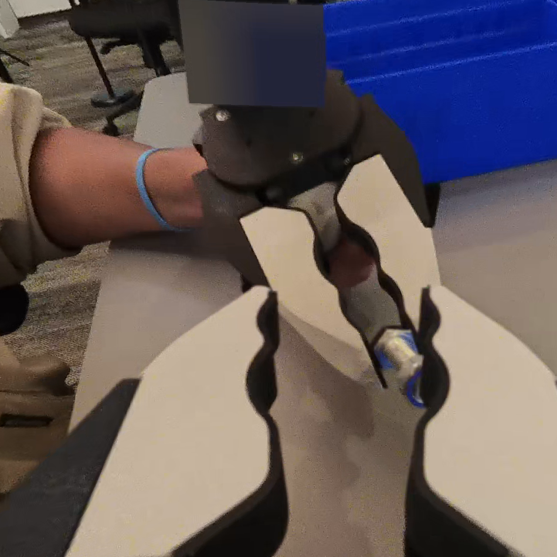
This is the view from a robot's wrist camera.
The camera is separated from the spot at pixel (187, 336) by 11 cm.
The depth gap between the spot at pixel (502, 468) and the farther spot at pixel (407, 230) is 12 cm.
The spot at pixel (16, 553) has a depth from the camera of 6 cm.
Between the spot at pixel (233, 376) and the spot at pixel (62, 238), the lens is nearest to the spot at pixel (233, 376).
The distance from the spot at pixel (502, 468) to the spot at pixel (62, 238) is 43 cm.
